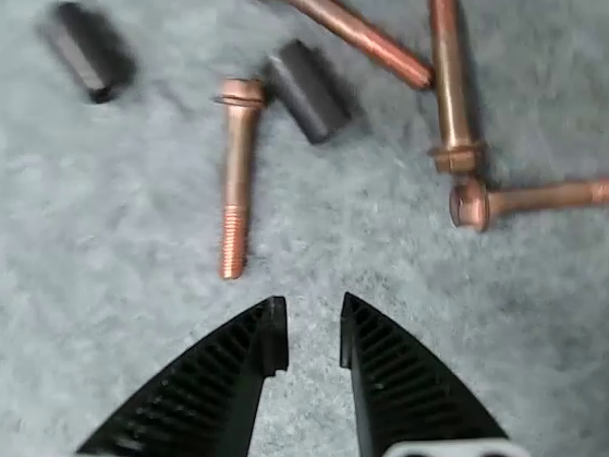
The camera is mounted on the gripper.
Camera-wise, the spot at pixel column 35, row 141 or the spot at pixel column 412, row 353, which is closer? spot at pixel column 412, row 353
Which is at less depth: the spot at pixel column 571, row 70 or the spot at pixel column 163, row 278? spot at pixel column 571, row 70
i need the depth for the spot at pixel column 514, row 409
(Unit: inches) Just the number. 7.4
